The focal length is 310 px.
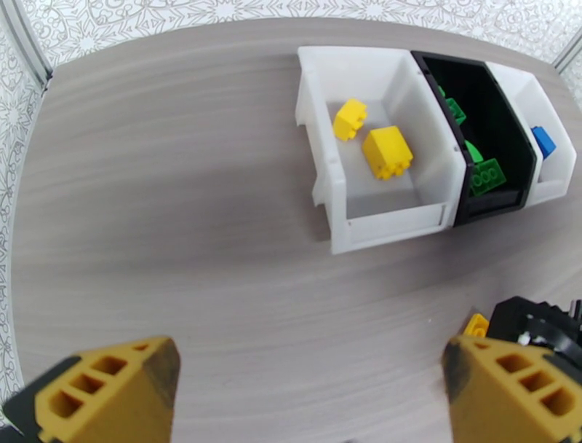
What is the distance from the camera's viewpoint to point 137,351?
73 mm

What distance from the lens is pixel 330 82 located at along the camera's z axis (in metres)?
0.296

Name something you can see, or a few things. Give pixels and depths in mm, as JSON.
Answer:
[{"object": "black bin", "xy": [501, 109], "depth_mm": 283}]

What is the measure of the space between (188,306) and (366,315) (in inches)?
6.18

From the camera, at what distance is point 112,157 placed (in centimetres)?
27.9

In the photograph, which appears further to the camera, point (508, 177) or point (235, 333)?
point (508, 177)

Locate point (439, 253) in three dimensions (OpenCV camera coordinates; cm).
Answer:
(13.7, 4.2, 28.5)

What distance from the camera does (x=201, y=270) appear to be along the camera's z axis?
254 mm

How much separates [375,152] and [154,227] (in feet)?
0.730

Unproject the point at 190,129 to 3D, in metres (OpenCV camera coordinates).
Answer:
(-0.121, -0.088, 0.301)

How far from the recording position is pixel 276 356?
0.236m

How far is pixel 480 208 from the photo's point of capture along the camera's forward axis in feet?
0.868

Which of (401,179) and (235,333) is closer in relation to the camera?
(235,333)

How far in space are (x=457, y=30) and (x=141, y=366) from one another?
66.0cm

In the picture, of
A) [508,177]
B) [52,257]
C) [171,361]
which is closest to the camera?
[171,361]

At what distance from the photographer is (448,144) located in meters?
0.238

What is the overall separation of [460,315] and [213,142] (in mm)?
309

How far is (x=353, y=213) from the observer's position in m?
0.286
